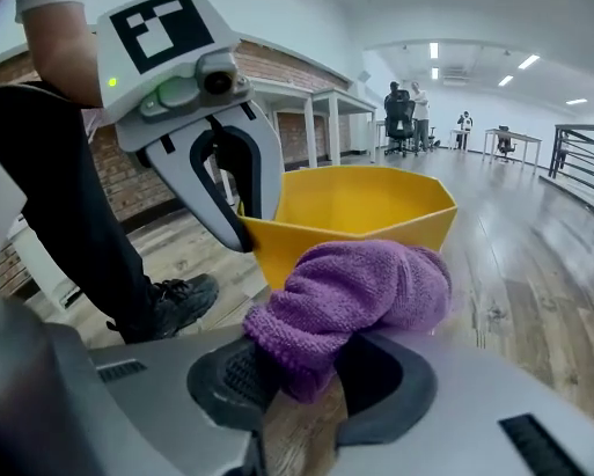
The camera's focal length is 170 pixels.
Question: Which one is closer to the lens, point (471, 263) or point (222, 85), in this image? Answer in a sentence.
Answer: Between point (222, 85) and point (471, 263), the nearer to the camera turns out to be point (222, 85).

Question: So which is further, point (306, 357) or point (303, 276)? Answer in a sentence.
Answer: When point (306, 357) and point (303, 276) are compared by camera distance, the farther is point (303, 276).

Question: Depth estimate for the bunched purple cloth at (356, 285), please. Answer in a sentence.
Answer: The range from the camera to the bunched purple cloth at (356, 285) is 0.077 meters.

